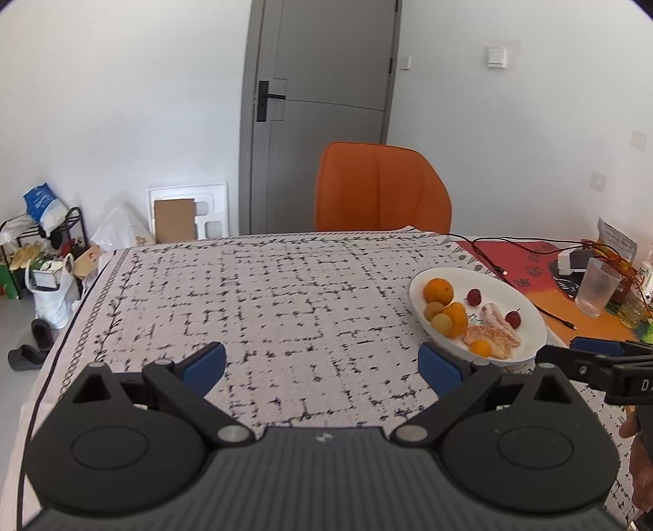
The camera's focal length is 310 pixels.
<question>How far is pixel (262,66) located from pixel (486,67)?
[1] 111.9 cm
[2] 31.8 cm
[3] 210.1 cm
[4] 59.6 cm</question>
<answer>[1]</answer>
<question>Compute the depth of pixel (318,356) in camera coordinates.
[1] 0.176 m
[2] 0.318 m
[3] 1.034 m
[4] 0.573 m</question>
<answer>[2]</answer>
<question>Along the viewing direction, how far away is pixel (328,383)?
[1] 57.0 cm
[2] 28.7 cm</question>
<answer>[2]</answer>
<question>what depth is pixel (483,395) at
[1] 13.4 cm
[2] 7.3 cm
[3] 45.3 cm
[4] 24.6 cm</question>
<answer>[2]</answer>
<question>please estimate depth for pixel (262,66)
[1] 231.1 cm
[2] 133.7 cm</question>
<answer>[2]</answer>
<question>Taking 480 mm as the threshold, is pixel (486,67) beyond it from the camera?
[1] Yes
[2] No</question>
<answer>[1]</answer>
